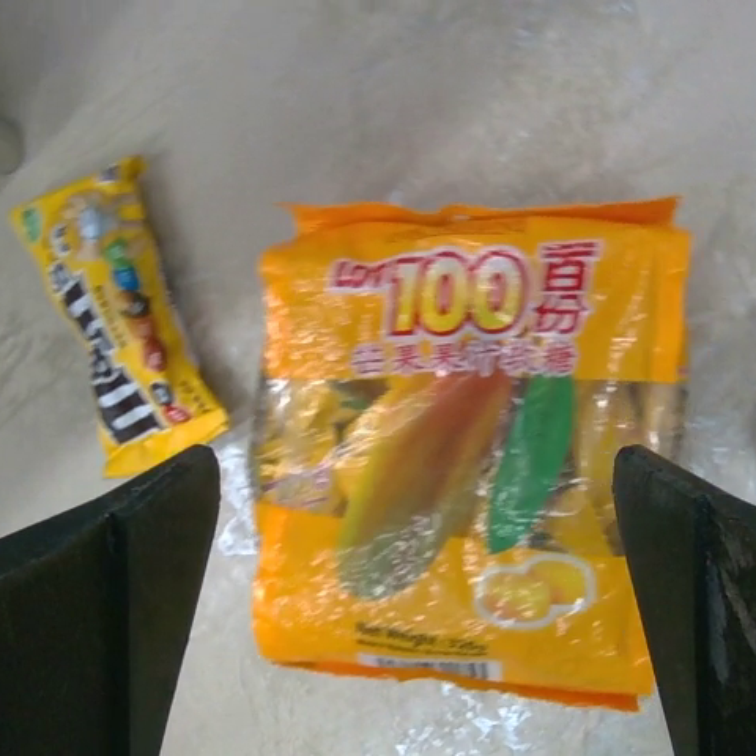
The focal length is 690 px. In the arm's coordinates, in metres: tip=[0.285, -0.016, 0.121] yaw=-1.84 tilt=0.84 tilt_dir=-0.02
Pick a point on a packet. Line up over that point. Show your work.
Packet: pixel (473, 358)
Going straight down, the gripper lands at: (472, 422)
Gap right in the picture ≈ 0.000 m
Gap up in the picture ≈ 0.020 m
Picture right, in the arm's axes = (cos(yaw), sin(yaw)) = (cos(-1.84), sin(-1.84)) = (-0.266, -0.964)
Picture up, in the arm's axes = (-sin(yaw), cos(yaw)) = (0.964, -0.266)
Move = gap right × picture right + gap up × picture up = 0.000 × (-0.266, -0.964) + 0.020 × (0.964, -0.266) = (0.019, -0.005) m
New position = tip + move = (0.285, -0.016) + (0.019, -0.005) = (0.304, -0.021) m
Distance to move = √(0.019² + (-0.005)²) = 0.01965 m
Lined up already (within 0.02 m)? 0.01965 < 0.02, so yes
